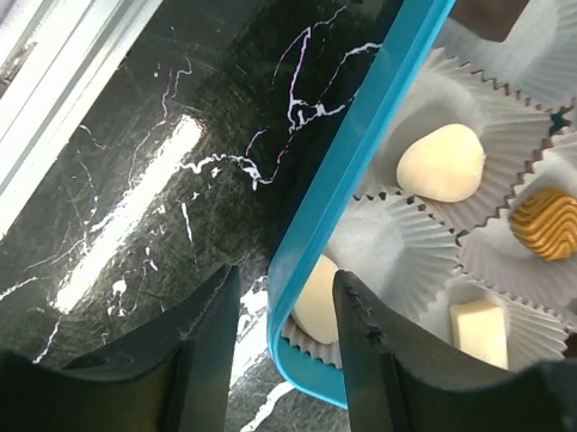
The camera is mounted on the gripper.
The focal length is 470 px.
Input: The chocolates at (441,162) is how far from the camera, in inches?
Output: about 7.1 in
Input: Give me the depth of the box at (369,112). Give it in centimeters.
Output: about 15.1 cm
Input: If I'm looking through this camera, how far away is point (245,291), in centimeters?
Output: about 21.4 cm
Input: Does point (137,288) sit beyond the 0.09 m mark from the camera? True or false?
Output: true
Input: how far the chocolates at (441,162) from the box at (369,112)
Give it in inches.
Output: about 1.8 in
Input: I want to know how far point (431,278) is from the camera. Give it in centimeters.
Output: about 18.7 cm
